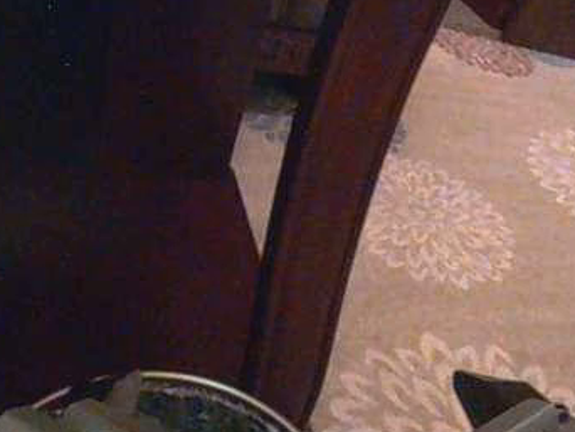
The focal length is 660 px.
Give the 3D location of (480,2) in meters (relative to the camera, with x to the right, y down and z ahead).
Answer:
(0.584, -0.649, 2.026)

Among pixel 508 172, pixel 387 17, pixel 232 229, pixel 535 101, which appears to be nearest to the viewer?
pixel 387 17

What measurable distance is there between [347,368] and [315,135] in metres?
0.421

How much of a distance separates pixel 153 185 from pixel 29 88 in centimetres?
20.6

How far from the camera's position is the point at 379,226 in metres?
1.036

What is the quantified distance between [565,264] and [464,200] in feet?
0.642

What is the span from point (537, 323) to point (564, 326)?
47 mm

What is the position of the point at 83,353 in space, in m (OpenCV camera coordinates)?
(-0.205, 0.138, 0.648)

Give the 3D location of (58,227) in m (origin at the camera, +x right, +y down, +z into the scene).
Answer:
(-0.266, 0.014, 0.753)

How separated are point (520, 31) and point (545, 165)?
688mm

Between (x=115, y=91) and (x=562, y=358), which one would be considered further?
(x=562, y=358)

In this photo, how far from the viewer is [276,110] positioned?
3.996 ft

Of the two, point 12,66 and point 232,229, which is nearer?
point 12,66

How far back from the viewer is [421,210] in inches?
43.46

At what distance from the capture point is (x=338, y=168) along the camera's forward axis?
1.561 feet

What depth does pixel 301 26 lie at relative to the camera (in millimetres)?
1126

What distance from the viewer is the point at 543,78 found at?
68.93 inches

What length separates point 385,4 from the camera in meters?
0.402

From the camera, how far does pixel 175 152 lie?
2.776 feet

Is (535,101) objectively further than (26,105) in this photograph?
Yes

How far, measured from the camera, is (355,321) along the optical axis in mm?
862

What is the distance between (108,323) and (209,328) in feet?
0.349

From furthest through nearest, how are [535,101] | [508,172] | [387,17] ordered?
[535,101] → [508,172] → [387,17]
